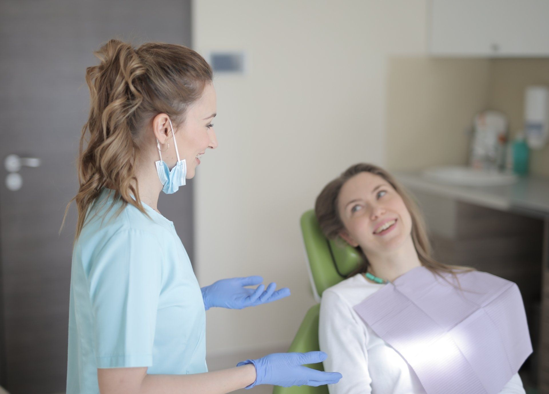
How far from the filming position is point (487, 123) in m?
2.92

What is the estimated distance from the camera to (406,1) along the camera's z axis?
2725mm

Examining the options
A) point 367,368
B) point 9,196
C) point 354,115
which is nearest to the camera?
point 367,368

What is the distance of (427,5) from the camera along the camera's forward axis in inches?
109

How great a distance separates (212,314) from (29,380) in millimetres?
895

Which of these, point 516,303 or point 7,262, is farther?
point 7,262

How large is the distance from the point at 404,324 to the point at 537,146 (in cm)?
171

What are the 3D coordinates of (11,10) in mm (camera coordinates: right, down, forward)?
(-1103, -784, 2199)

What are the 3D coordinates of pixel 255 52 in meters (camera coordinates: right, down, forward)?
(-0.09, -0.70, 2.52)

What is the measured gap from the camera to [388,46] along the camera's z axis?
2.73 metres

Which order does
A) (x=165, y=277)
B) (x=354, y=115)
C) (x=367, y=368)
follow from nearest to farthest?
(x=165, y=277)
(x=367, y=368)
(x=354, y=115)

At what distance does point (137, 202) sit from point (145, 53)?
28 cm

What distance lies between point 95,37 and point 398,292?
5.67 feet

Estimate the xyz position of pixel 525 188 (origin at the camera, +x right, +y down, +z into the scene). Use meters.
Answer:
(1.14, -0.04, 2.37)

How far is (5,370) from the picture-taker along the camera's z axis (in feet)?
7.88

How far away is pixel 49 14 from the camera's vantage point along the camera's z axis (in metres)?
2.25

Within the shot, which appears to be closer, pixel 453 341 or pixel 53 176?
pixel 453 341

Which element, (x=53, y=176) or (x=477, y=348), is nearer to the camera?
(x=477, y=348)

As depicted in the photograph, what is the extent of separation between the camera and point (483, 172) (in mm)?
2744

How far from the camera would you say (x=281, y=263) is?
8.87ft

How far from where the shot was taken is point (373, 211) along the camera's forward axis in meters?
1.49

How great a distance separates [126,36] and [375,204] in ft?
4.84

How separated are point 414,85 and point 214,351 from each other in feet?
5.81
